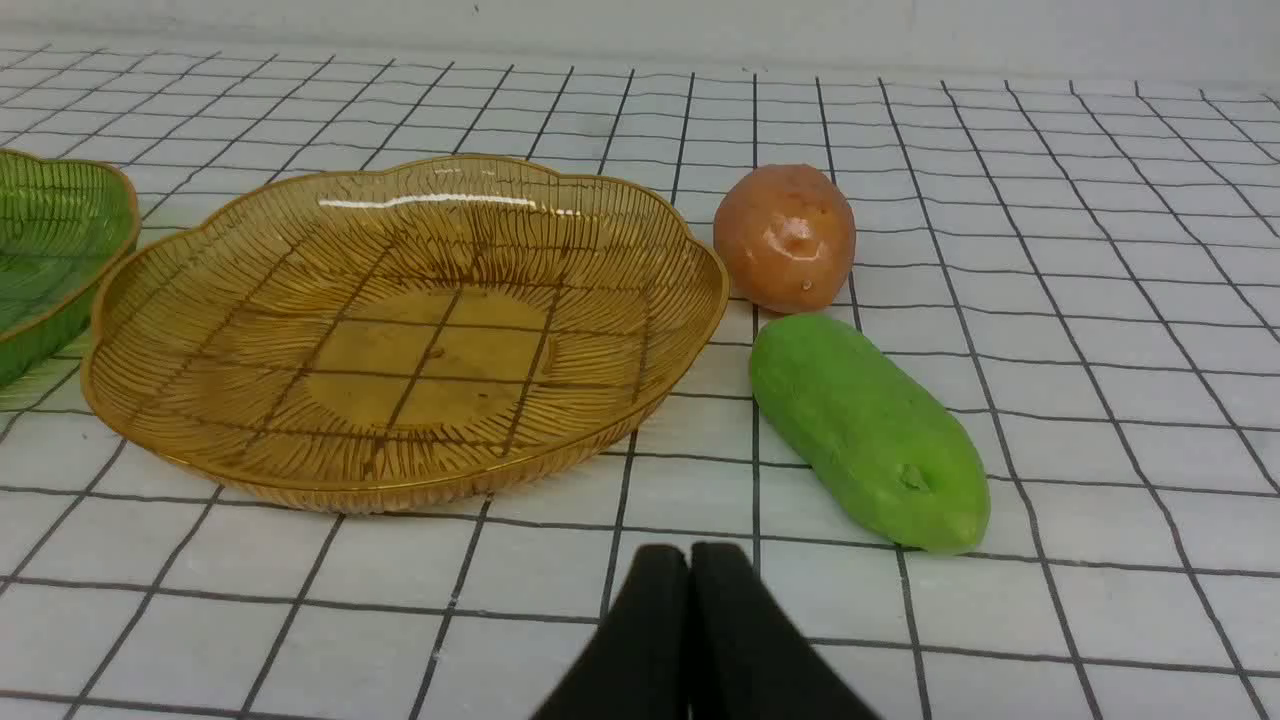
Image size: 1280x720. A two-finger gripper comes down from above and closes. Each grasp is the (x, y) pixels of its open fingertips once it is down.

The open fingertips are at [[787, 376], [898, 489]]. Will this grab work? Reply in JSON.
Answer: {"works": false, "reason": "too_narrow"}

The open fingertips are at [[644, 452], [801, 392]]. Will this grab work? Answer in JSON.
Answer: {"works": false, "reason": "finger_hits_object"}

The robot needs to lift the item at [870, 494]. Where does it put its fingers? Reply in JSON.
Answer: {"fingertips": [[754, 474], [999, 470]]}

